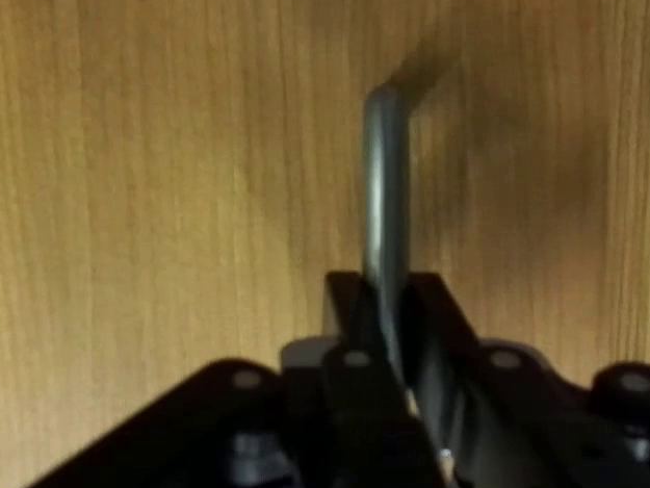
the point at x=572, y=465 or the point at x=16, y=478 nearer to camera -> point at x=572, y=465
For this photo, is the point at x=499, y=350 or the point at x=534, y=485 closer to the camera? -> point at x=534, y=485
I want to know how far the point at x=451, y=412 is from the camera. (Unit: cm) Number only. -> 13.9
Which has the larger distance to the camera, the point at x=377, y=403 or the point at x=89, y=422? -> point at x=89, y=422
